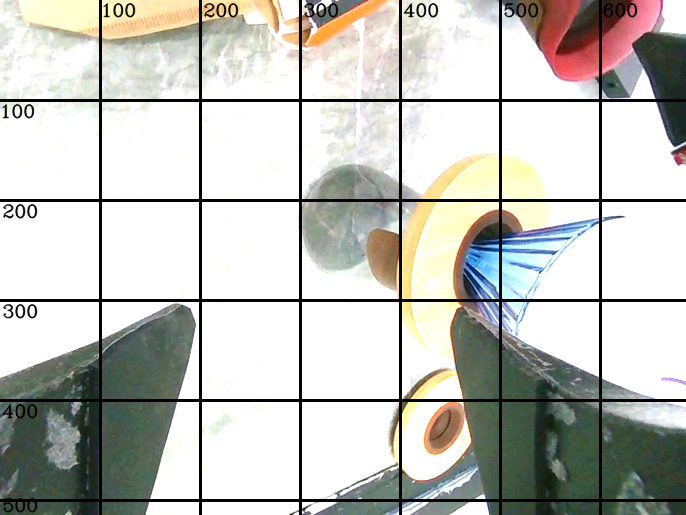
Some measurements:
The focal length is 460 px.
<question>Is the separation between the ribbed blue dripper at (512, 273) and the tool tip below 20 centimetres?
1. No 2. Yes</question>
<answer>2.</answer>
